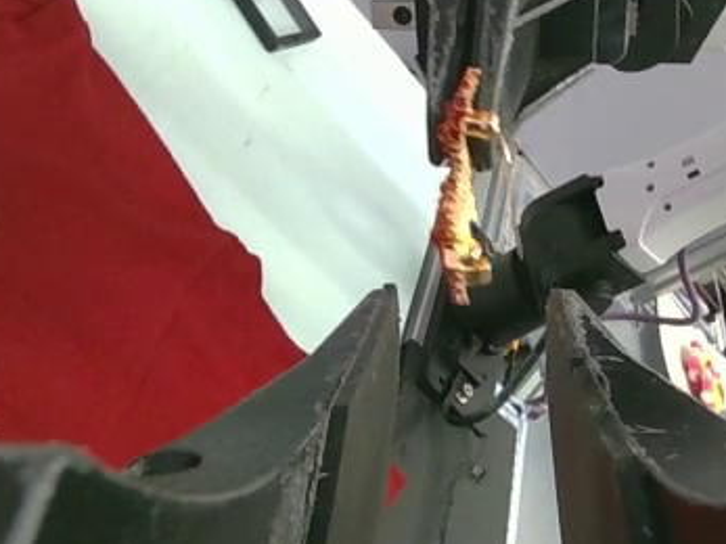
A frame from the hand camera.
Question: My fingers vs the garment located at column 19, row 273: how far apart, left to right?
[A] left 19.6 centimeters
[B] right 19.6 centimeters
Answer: [A]

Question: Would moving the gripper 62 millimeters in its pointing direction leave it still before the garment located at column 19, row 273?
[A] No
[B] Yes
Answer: [B]

